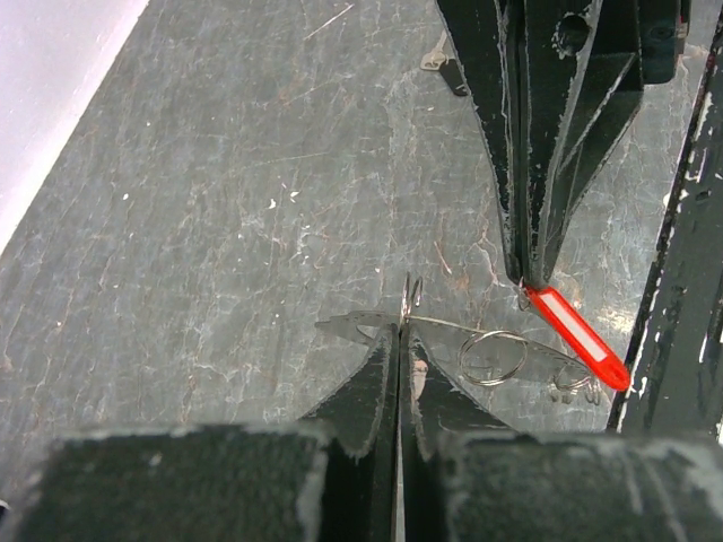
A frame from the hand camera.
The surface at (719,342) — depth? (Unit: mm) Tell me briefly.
It's 314 millimetres away.
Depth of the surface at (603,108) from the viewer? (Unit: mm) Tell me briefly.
Depth: 161 millimetres.
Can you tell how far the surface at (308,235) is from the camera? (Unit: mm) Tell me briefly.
Looks like 475 millimetres.
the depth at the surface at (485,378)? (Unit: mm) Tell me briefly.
371 millimetres.
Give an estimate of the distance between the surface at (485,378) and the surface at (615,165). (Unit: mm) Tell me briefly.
205 millimetres
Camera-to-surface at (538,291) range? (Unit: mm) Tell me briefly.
164 millimetres, roughly.
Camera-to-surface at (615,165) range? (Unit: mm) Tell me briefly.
383 millimetres or so.
